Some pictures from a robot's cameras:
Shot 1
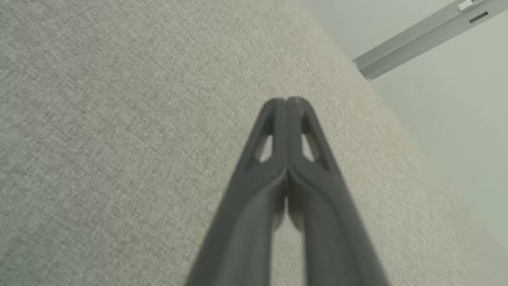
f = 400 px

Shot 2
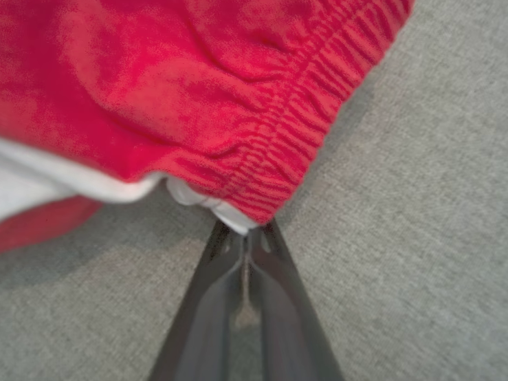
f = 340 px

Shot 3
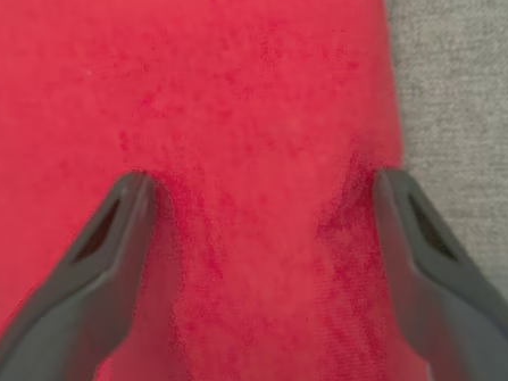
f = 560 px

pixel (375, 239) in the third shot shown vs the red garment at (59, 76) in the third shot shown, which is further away red garment at (59, 76) in the third shot shown
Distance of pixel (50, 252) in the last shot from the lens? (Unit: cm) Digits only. 13.4
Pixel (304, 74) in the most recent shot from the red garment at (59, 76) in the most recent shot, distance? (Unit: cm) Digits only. 6.5
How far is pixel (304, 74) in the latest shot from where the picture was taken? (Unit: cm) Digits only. 12.3
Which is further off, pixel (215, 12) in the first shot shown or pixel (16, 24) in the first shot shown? pixel (215, 12) in the first shot shown
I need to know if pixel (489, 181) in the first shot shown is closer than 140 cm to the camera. yes
